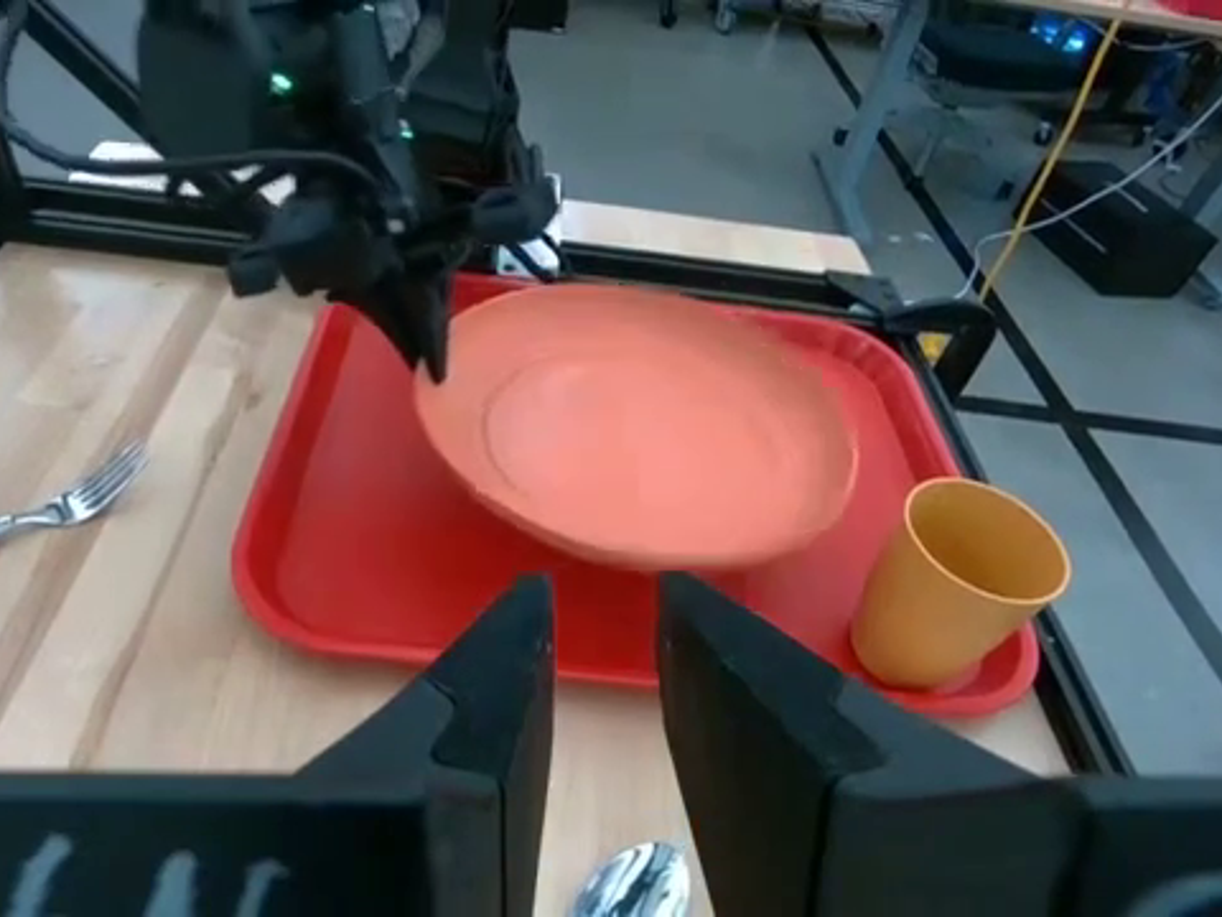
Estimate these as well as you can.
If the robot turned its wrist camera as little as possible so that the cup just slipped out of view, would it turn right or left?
Left

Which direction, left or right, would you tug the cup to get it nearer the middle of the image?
Left

